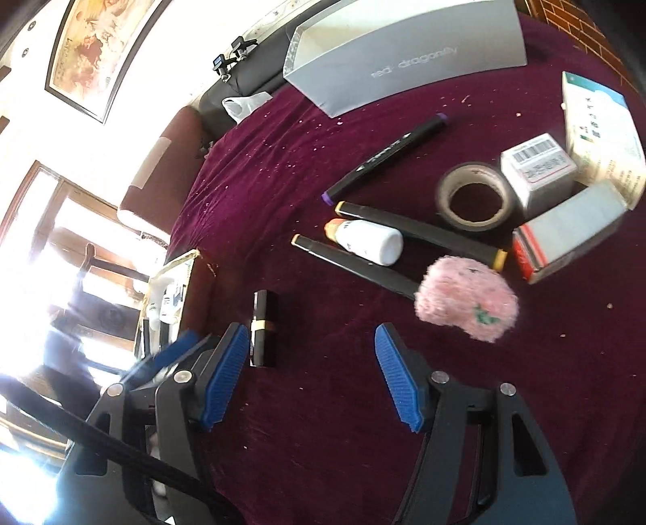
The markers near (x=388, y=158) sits 206mm from the camera.
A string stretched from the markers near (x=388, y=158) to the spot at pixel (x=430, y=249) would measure 98mm.
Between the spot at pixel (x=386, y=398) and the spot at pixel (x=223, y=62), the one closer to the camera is the spot at pixel (x=386, y=398).
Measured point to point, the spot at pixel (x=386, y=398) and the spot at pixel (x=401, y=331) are 47mm apart.
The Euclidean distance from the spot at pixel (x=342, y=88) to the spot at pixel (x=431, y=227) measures 218mm.
